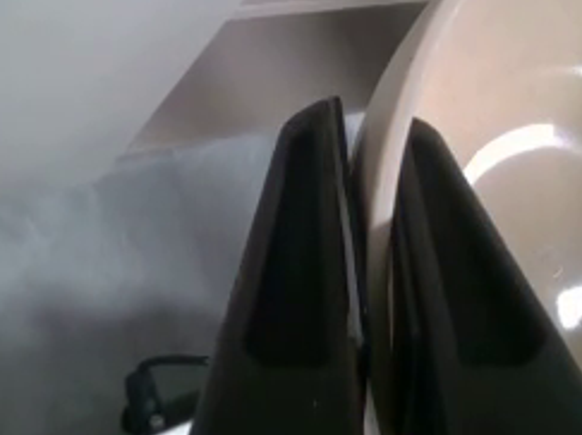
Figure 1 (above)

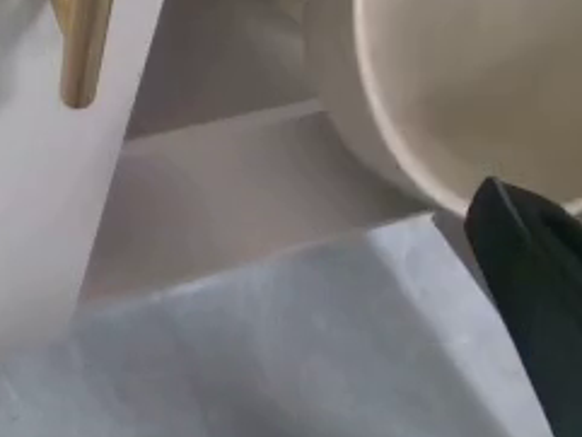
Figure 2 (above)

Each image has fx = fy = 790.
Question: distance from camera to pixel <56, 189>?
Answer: 14.1 inches

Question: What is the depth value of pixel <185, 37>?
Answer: 16.6 inches

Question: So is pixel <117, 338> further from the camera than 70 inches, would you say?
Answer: no

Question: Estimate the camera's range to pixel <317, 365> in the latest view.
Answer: 31.5 inches

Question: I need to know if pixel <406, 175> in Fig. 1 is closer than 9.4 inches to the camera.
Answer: yes

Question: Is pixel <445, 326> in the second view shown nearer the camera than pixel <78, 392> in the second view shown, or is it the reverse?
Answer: pixel <78, 392> in the second view shown

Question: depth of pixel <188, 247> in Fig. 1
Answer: 33.9 inches

